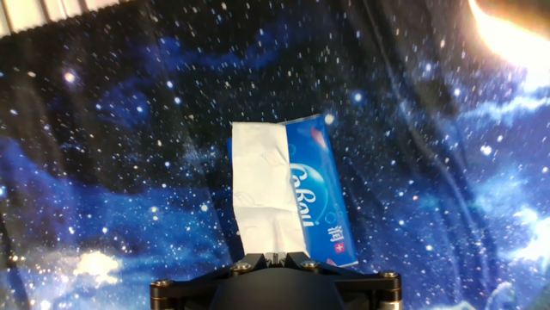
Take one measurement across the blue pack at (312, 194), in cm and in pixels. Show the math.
Physical span ≈ 4.2 cm
Edge pixels: (296, 198), (340, 188)
Apparent span = √((340 - 296)² + (198 - 188)²) = 45 px
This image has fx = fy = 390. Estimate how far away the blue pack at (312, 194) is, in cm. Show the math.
Distance from the camera = focal length × physical span / apparent span = 390 × 4.2 / 45 = 36.4 cm
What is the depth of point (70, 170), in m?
0.396
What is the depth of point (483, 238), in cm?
39.7
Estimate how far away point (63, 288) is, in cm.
39.4
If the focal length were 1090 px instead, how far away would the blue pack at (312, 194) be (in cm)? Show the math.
Distance from the camera = focal length × physical span / apparent span = 1090 × 4.2 / 45 = 101.7 cm
